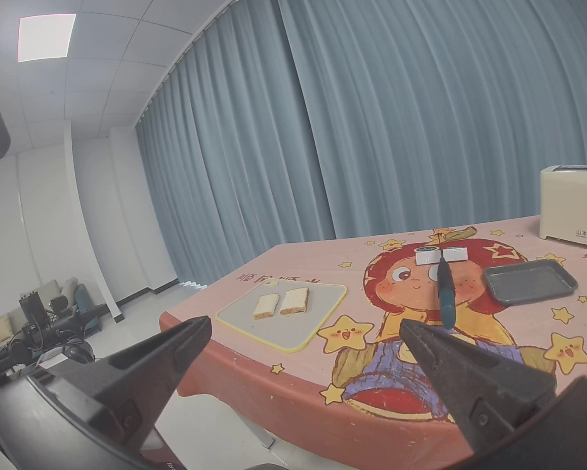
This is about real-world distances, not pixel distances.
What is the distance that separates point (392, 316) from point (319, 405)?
17.6 cm

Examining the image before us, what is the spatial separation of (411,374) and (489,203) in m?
1.107

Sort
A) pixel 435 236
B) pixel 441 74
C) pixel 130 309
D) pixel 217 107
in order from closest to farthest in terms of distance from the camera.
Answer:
1. pixel 435 236
2. pixel 441 74
3. pixel 217 107
4. pixel 130 309

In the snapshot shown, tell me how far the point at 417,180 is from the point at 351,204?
42.2 cm

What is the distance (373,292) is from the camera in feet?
1.216

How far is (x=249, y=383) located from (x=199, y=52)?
258.8cm

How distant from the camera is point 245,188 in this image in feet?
5.589

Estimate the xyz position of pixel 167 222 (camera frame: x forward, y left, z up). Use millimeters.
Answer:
(2858, 1959, 168)

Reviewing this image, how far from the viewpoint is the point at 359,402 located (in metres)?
0.177

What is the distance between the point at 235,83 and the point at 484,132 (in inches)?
70.20

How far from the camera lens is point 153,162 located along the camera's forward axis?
8.622 feet

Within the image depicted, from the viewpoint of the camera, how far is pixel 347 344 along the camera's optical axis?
26.8cm

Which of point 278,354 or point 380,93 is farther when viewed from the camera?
point 380,93

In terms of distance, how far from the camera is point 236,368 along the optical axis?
27.9cm

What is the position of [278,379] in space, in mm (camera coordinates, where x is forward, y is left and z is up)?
(241, 23, -196)

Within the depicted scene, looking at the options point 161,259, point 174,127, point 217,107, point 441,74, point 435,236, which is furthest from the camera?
point 161,259

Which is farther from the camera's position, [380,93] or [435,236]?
[380,93]

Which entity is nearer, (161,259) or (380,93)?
(380,93)

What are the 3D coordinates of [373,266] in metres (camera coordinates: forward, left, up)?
(0.470, -0.197, -0.080)

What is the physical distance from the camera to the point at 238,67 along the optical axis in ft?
4.257

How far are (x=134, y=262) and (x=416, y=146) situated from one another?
4079 mm

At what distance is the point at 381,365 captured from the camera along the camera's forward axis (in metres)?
0.214

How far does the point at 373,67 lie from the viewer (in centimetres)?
84.8
